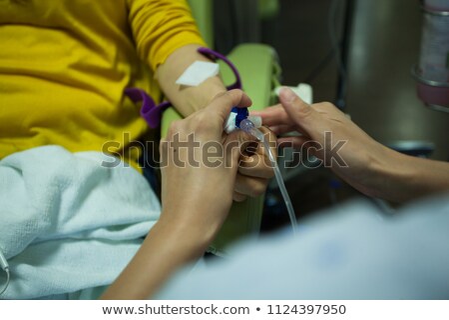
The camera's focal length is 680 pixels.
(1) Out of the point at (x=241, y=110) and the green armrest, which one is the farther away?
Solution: The green armrest
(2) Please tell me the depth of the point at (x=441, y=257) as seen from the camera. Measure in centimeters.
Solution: 54.4 cm
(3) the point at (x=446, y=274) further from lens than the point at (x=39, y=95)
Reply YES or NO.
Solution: NO
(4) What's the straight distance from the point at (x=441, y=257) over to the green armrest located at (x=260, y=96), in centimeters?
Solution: 41.8 cm
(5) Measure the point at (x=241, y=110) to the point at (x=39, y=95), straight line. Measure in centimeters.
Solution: 31.2 cm
